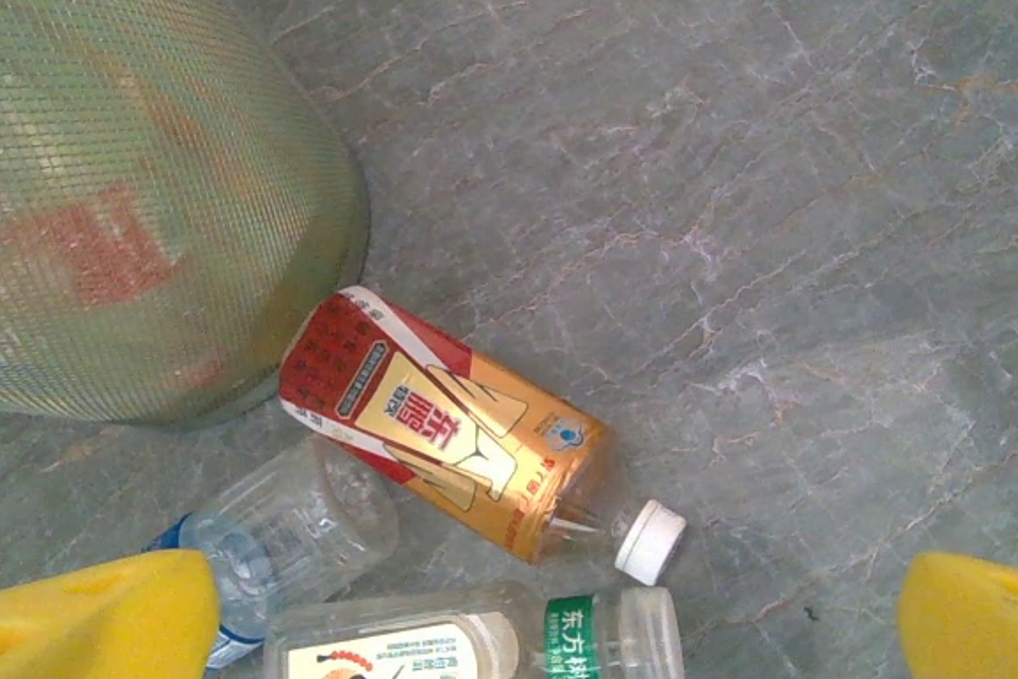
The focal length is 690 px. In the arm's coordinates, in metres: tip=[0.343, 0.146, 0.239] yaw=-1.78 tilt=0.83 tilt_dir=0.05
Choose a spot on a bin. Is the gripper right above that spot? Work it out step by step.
Bin: at (142, 207)
Spot straight below the gripper: (698, 571)
Error right in the picture ≈ -0.169 m
Error up in the picture ≈ 0.121 m
Picture right, in the arm's axes = (cos(yaw), sin(yaw)) = (cos(-1.78), sin(-1.78)) = (-0.208, -0.978)
Picture up, in the arm's axes = (-sin(yaw), cos(yaw)) = (0.978, -0.208)
Move = error right · picture right + error up · picture up = -0.169 · (-0.208, -0.978) + 0.121 · (0.978, -0.208) = (0.153, 0.140) m
Goal = tip + move = (0.343, 0.146) + (0.153, 0.140) = (0.496, 0.286) m
Distance to move = √(0.153² + 0.140²) = 0.207 m
Lined up (within 0.02 m)? 0.207 ≥ 0.02, so no
